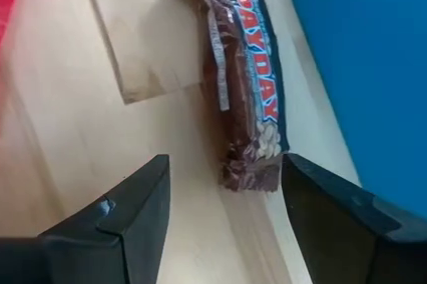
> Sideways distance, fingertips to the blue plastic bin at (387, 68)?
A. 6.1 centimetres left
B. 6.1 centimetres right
B
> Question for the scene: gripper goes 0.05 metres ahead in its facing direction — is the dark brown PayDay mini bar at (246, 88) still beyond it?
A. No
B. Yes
A
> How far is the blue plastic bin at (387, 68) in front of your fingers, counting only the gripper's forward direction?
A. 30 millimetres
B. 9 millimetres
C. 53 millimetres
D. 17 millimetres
A
